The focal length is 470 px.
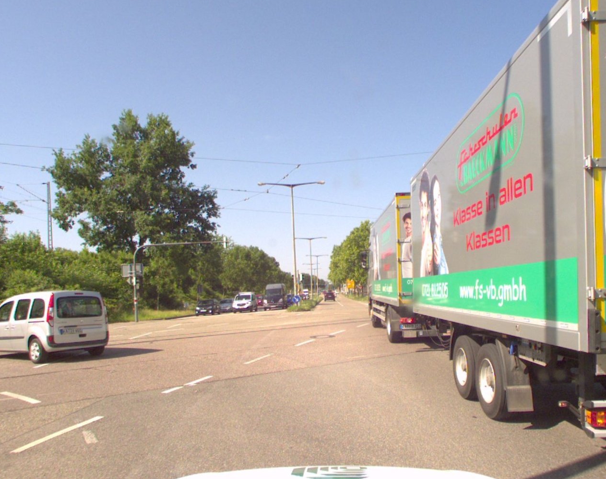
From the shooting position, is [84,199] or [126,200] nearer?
[84,199]

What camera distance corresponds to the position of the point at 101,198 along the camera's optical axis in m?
45.9

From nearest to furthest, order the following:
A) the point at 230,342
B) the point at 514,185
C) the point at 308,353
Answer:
1. the point at 514,185
2. the point at 308,353
3. the point at 230,342

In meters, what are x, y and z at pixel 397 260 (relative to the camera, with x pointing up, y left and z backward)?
(-0.49, -2.17, -10.48)

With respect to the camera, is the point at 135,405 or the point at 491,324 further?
the point at 135,405

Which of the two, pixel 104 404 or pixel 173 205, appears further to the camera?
pixel 173 205

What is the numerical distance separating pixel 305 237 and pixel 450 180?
6693 centimetres

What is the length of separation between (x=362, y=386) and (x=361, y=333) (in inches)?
327

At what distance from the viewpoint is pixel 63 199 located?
46378 millimetres

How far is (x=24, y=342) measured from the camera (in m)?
11.8

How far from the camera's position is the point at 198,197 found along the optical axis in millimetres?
52714

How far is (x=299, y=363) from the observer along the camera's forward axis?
9.75 metres

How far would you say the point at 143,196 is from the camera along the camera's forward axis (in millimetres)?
49880

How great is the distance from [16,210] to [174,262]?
14846 millimetres

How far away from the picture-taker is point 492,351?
199 inches

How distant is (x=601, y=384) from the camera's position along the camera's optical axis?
4.88 m

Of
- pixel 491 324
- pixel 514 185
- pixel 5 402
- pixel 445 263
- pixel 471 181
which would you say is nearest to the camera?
pixel 514 185

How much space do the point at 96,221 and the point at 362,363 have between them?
4168 cm

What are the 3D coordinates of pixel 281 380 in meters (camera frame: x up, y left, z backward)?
(-2.42, 0.35, -7.87)

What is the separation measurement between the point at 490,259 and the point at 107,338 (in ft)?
34.3

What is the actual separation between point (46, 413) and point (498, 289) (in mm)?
6244

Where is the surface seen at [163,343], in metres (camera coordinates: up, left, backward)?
(-3.47, 4.64, -15.56)

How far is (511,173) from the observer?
13.9 ft
